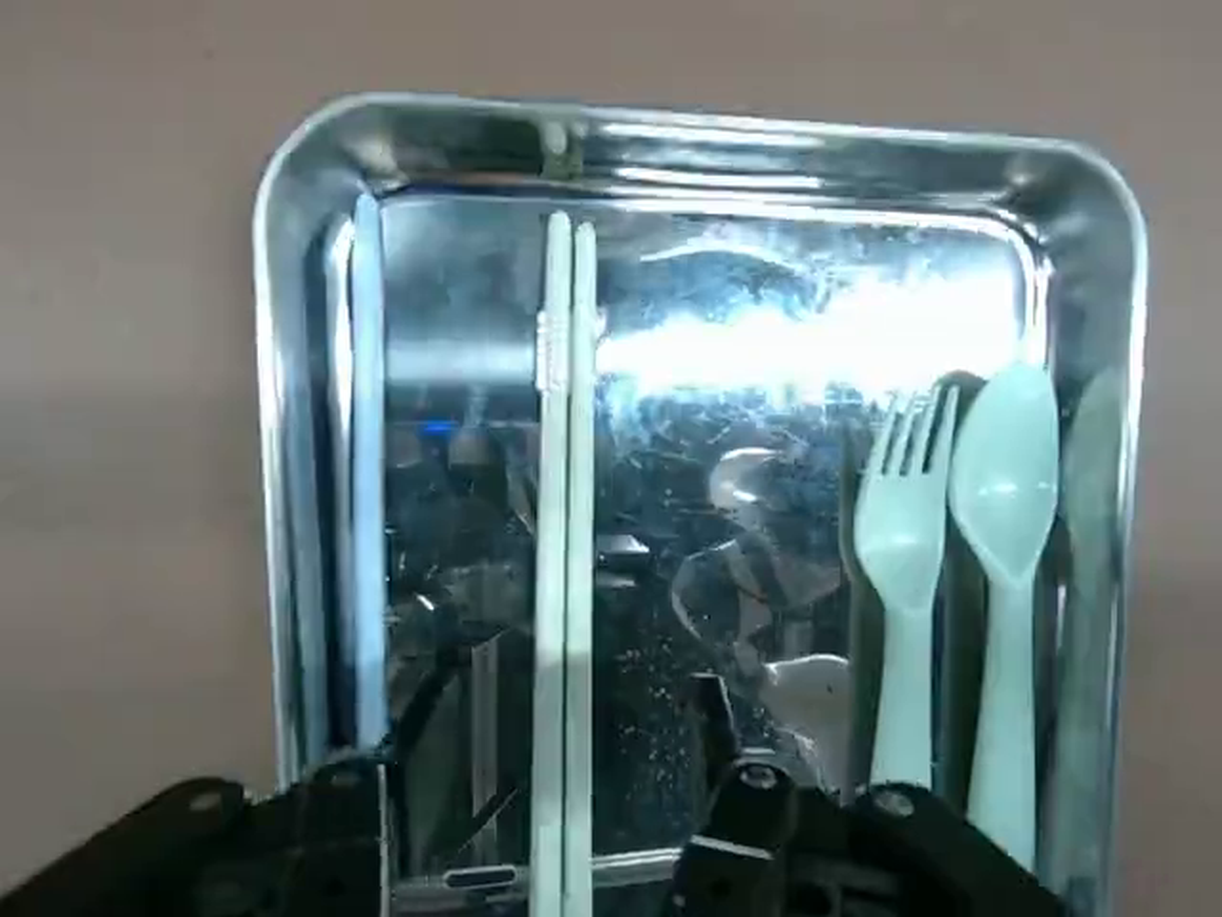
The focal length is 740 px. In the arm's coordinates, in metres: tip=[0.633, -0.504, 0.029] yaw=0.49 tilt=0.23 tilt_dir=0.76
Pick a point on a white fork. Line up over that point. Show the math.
White fork: at (898, 516)
Where the gripper would land: (562, 677)
Error right in the picture ≈ 0.081 m
Error up in the picture ≈ 0.037 m
Picture right, in the arm's axes = (cos(yaw), sin(yaw)) = (cos(0.49), sin(0.49)) = (0.882, 0.471)
Picture up, in the arm's axes = (-sin(yaw), cos(yaw)) = (-0.471, 0.882)
Move = error right × picture right + error up × picture up = 0.081 × (0.882, 0.471) + 0.037 × (-0.471, 0.882) = (0.054, 0.071) m
Target = tip + move = (0.633, -0.504) + (0.054, 0.071) = (0.687, -0.433) m
Distance to move = √(0.054² + 0.071²) = 0.089 m
Lined up before the move (within 0.02 m)? 0.089 ≥ 0.02, so no
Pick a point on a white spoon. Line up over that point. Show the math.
White spoon: at (1007, 497)
Where the gripper would land: (562, 677)
Error right in the picture ≈ 0.111 m
Error up in the picture ≈ 0.040 m
Picture right, in the arm's axes = (cos(yaw), sin(yaw)) = (cos(0.49), sin(0.49)) = (0.882, 0.471)
Picture up, in the arm's axes = (-sin(yaw), cos(yaw)) = (-0.471, 0.882)
Move = error right × picture right + error up × picture up = 0.111 × (0.882, 0.471) + 0.040 × (-0.471, 0.882) = (0.079, 0.088) m
Target = tip + move = (0.633, -0.504) + (0.079, 0.088) = (0.712, -0.416) m
Distance to move = √(0.079² + 0.088²) = 0.118 m
Lined up before the move (within 0.02 m)? 0.118 ≥ 0.02, so no
